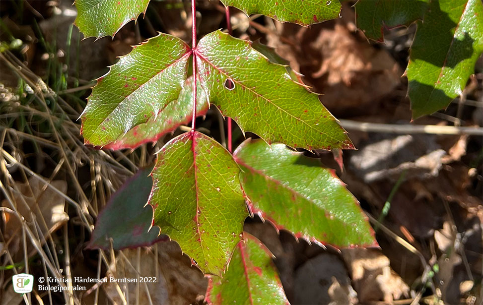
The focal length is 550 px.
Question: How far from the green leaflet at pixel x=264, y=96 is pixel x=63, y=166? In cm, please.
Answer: In the real scene, pixel x=63, y=166 and the green leaflet at pixel x=264, y=96 are separated by 11.1 cm, point to point.

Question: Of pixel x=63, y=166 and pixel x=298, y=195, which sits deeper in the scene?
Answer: Of pixel x=63, y=166 and pixel x=298, y=195, the one with the larger depth is pixel x=63, y=166.

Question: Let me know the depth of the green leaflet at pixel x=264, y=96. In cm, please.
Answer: In this image, the depth of the green leaflet at pixel x=264, y=96 is roughly 18.7 cm.

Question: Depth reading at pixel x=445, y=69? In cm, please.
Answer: Pixel x=445, y=69 appears at a camera distance of 20.4 cm.

